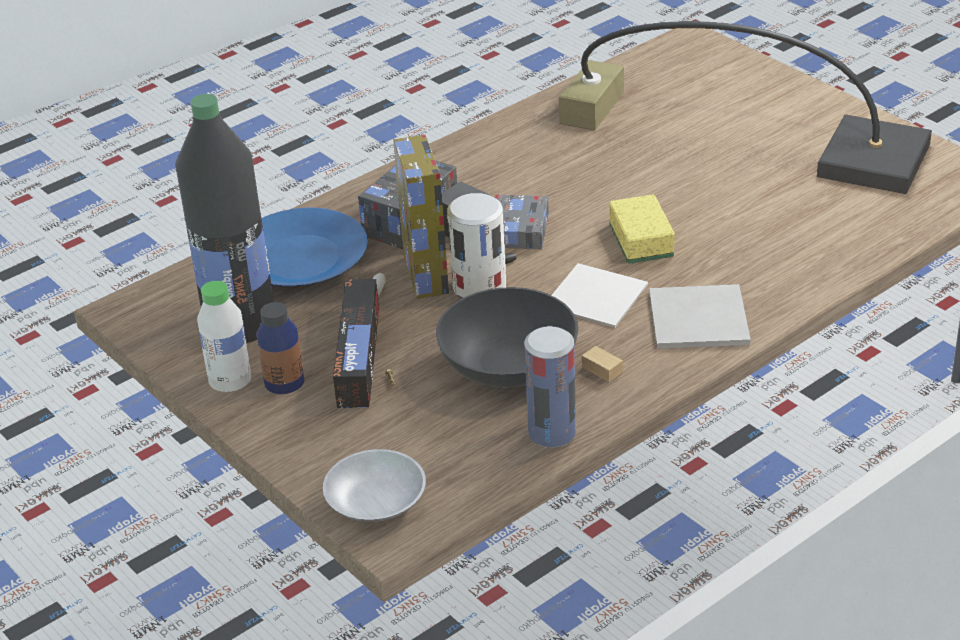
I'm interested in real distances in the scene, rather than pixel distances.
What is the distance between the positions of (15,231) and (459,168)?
1785 mm

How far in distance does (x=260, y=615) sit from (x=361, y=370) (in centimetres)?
106.5

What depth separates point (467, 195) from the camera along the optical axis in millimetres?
2139

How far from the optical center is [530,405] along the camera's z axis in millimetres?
1925

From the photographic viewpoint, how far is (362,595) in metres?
2.970

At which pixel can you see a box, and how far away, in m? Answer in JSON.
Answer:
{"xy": [524, 220], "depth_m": 2.260}

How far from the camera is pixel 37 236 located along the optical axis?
3879 mm

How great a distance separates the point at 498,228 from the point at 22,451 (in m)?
1.520

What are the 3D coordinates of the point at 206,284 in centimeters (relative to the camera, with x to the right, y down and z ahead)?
(-30.9, -4.0, 200.5)

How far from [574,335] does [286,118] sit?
2316 millimetres

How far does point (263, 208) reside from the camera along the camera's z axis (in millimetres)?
3923

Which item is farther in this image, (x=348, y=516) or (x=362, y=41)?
(x=362, y=41)

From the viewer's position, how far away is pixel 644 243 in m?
2.204

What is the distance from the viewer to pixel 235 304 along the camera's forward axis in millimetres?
2092

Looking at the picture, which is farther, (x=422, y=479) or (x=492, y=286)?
(x=492, y=286)

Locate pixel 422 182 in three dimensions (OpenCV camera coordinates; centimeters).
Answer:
(-6.8, -16.2, 208.3)

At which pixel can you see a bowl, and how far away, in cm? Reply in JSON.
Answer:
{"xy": [498, 332], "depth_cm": 210.6}

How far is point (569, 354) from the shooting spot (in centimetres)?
187.9

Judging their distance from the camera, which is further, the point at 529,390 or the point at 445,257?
the point at 445,257
